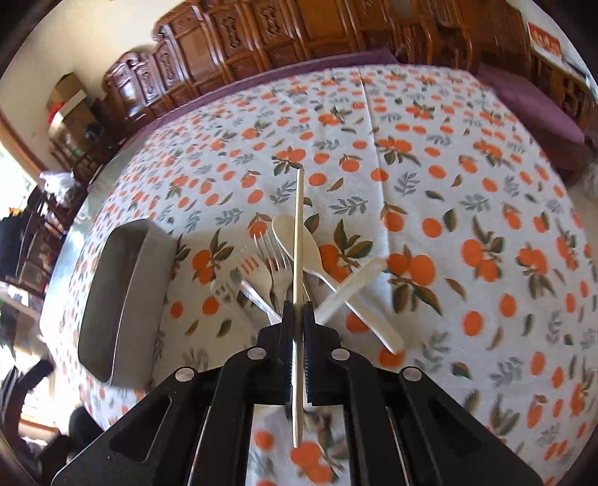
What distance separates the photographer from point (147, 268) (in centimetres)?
21.7

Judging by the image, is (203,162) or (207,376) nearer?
(207,376)

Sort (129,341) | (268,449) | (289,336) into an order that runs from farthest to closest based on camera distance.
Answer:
(129,341) → (268,449) → (289,336)

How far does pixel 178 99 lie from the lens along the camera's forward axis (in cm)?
109.5

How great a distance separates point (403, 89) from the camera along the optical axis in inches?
12.34

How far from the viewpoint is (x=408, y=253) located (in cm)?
18.2

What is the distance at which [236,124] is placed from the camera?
0.396 metres

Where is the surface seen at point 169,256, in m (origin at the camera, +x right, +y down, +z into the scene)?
(-0.158, 0.005, 0.253)

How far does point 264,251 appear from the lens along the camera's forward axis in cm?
22.7

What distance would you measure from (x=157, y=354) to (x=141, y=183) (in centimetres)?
40.4

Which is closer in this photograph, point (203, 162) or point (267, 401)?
point (267, 401)

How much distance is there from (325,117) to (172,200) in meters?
0.279

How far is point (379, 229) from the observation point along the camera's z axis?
20.1 cm

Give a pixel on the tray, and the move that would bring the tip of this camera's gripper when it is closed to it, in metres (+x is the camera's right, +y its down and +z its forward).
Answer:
[120,299], offset (-0.269, 0.035, 0.137)

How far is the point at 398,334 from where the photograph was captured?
0.154 metres

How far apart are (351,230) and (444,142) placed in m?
0.185

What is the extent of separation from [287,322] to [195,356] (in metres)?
0.149

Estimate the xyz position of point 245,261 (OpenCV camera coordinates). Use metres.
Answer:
(-0.052, 0.009, 0.228)
